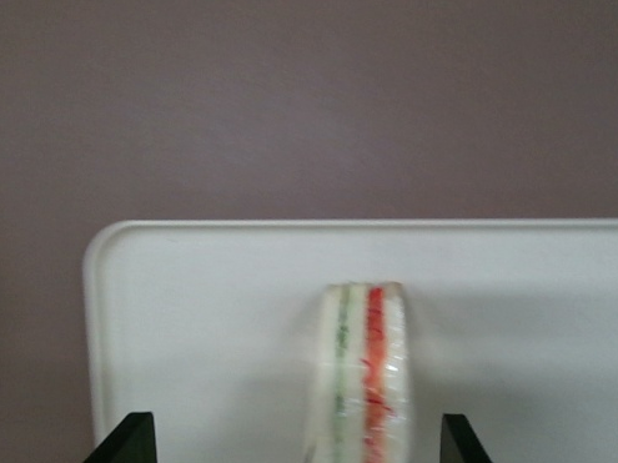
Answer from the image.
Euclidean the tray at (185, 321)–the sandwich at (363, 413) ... 139 millimetres
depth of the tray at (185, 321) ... 324 millimetres
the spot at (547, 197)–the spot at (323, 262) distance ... 147 millimetres
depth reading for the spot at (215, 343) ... 323 millimetres
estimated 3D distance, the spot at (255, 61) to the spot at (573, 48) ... 196 millimetres
